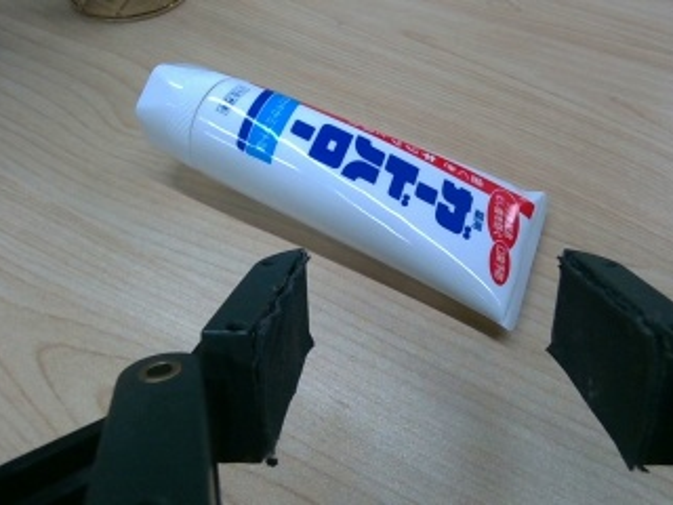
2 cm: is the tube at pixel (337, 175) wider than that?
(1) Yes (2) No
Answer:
(1)
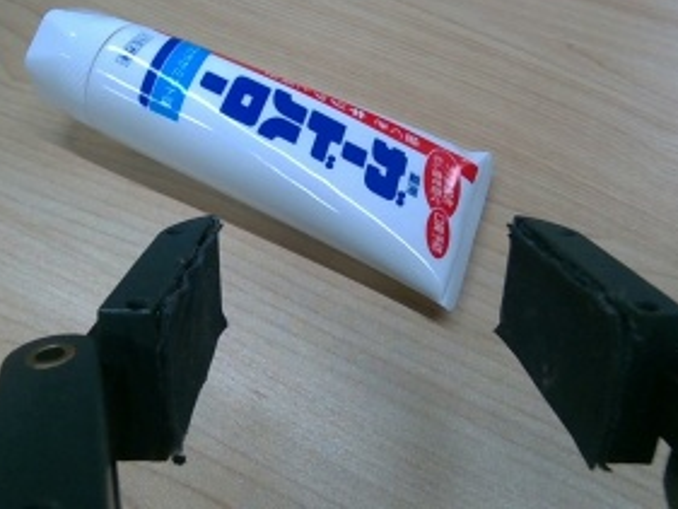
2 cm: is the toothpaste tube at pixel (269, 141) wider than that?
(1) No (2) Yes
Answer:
(2)
